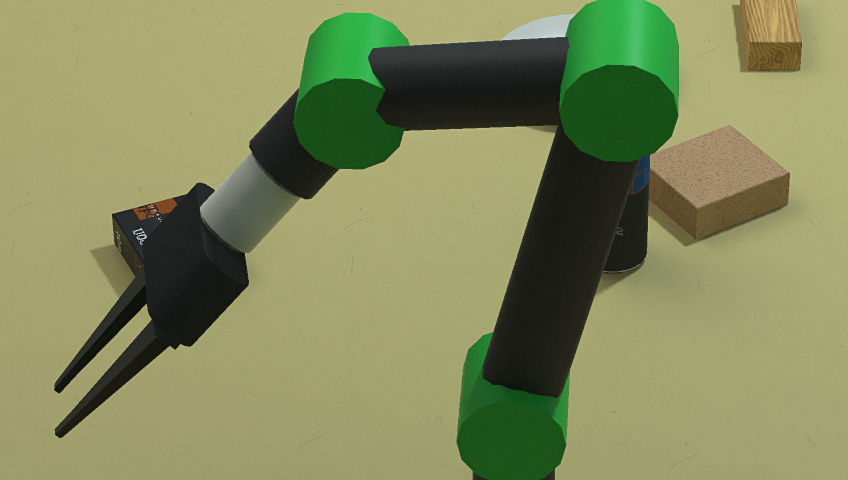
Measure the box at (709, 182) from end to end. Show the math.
True size ~ 9.7 cm
Edge pixels: (655, 204), (771, 158)
Apparent size = sqrt((771 - 655)**2 + (204 - 158)**2) = 125 px
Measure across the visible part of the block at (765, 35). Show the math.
True size ~ 4.6 cm
Edge pixels: (744, 35), (800, 35)
Apparent size = 800 - 744 = 56 px
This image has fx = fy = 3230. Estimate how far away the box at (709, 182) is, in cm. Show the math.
Distance = focal length * true size / apparent size = 3230 * 9.7 / 125 = 250.6 cm
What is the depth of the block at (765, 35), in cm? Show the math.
Distance = focal length * true size / apparent size = 3230 * 4.6 / 56 = 265.3 cm
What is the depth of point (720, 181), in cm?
247.2
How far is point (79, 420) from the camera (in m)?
2.047
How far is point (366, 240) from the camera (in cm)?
246.9
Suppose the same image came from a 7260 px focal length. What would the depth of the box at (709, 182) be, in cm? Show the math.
Distance = focal length * true size / apparent size = 7260 * 9.7 / 125 = 563.4 cm
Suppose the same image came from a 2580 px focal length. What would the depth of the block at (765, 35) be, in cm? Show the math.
Distance = focal length * true size / apparent size = 2580 * 4.6 / 56 = 211.9 cm
